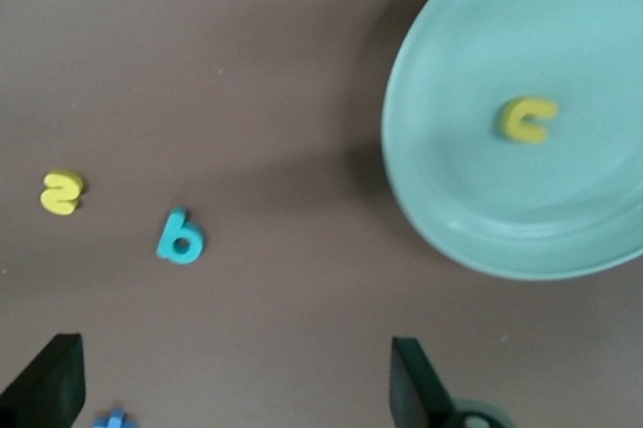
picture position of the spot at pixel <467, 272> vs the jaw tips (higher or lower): higher
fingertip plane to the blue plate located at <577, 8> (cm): 11
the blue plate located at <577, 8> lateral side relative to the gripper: right
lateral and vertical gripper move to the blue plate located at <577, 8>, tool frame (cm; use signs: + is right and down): (16, -12)
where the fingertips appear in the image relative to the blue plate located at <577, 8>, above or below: below
